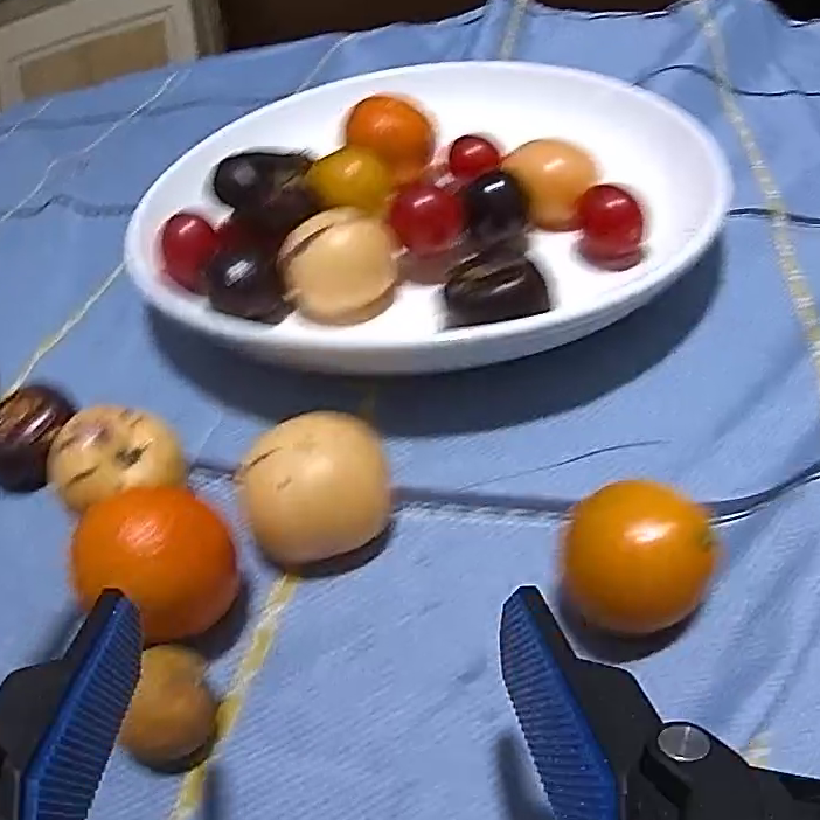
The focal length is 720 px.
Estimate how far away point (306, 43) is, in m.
0.568
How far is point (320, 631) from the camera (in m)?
0.186
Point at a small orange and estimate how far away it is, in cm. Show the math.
Location: (159, 548)
Edges: (142, 487), (164, 641)
Size in pixels = √((164 - 142)² + (641 - 487)²) = 156 px
Real size ≈ 3.9 cm
Distance = focal length × real size / size in pixels = 720 × 3.9 / 156 = 18.0 cm
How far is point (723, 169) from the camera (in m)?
0.240
